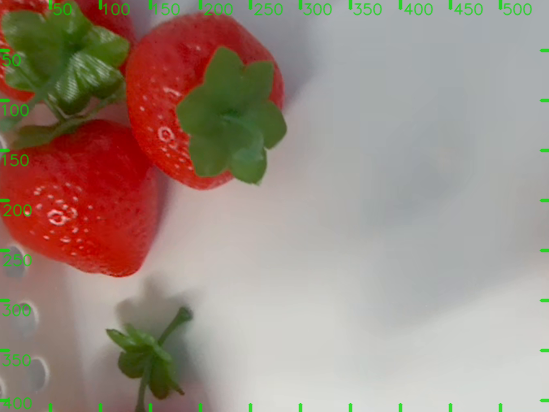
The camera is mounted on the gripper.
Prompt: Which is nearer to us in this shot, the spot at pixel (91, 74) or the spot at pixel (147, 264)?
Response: the spot at pixel (91, 74)

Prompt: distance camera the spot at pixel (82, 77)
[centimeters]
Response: approx. 15.0 centimetres

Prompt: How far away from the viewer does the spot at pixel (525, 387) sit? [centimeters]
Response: approx. 14.2 centimetres

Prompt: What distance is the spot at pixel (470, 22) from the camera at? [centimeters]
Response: approx. 14.8 centimetres

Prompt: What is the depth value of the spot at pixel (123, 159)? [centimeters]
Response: approx. 15.0 centimetres

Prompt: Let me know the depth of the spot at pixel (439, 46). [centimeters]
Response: approx. 15.0 centimetres

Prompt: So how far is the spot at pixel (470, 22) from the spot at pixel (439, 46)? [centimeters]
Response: approx. 1.0 centimetres

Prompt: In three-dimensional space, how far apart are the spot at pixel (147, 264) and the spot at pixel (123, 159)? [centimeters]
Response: approx. 3.7 centimetres

